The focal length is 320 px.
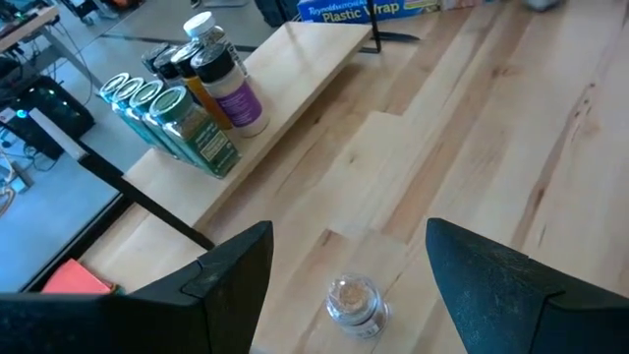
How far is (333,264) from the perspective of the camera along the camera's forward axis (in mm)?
321

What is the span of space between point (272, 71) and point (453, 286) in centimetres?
47.6

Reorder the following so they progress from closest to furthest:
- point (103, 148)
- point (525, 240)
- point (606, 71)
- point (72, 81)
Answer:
point (525, 240) < point (606, 71) < point (103, 148) < point (72, 81)

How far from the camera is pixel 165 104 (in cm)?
32.1

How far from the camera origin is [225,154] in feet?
1.241

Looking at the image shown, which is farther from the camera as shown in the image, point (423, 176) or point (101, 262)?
point (101, 262)

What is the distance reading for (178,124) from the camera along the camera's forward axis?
326mm

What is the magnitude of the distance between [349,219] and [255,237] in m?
0.263

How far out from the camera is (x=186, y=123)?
0.330 m

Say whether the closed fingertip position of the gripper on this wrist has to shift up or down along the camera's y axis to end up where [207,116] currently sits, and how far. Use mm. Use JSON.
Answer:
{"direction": "up", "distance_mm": 87}

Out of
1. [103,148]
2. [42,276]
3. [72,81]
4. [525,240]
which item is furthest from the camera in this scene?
[72,81]

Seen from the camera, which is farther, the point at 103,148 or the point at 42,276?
the point at 103,148

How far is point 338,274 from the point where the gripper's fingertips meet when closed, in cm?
21.6

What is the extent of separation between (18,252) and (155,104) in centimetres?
248.9

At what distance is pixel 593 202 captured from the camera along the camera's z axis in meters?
0.273

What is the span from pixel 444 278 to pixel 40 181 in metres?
3.292

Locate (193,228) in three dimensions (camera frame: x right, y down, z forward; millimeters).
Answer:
(-138, 55, 355)

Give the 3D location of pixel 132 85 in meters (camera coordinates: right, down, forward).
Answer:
(-0.226, -0.116, 0.387)

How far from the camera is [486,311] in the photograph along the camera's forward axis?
73 mm

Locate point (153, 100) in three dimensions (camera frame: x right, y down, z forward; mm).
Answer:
(-177, -86, 344)

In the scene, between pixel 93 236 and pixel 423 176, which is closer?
pixel 423 176

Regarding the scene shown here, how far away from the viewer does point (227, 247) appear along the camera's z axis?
0.270ft

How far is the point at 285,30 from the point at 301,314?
1.605 feet

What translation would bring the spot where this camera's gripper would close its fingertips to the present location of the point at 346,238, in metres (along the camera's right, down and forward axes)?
(0.021, 0.043, 0.224)

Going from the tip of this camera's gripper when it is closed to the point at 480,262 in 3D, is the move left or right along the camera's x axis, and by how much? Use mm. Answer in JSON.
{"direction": "right", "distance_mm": 29}

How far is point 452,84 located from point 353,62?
0.173 m

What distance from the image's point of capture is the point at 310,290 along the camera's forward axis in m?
0.312
